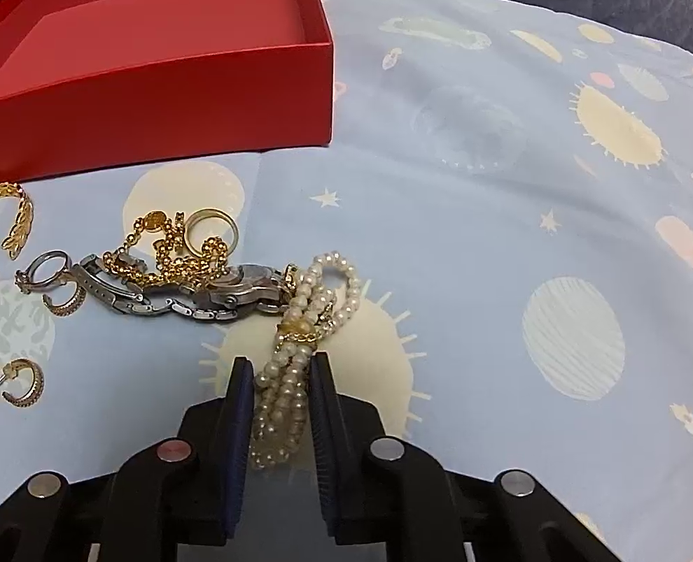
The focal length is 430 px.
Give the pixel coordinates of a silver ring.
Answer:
[48,268]

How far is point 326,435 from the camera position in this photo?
88 mm

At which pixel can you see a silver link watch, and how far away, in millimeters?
(174, 303), 132 millimeters

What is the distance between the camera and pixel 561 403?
5.06 inches

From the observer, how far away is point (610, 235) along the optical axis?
0.536ft

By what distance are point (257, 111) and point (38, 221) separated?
107mm

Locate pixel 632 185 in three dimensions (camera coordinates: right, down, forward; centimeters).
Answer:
(15.3, -4.6, 18.6)

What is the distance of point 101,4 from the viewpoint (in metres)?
0.266

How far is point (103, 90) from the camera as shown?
13.2 centimetres

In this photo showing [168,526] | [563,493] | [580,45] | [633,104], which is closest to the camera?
[168,526]

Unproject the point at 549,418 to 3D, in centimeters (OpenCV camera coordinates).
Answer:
(6.8, 4.5, 12.6)

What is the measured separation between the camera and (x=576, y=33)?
282mm

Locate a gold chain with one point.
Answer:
(167, 251)

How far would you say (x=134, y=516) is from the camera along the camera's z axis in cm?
5.6

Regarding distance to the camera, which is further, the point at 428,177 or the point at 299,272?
the point at 428,177

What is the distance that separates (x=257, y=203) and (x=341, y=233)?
35 millimetres

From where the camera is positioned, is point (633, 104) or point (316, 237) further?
point (633, 104)

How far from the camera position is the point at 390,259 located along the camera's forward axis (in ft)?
0.503

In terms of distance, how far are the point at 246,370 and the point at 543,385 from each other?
3.80 inches

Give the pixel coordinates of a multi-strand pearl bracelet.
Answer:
(279, 405)

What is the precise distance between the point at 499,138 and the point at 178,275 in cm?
15.1
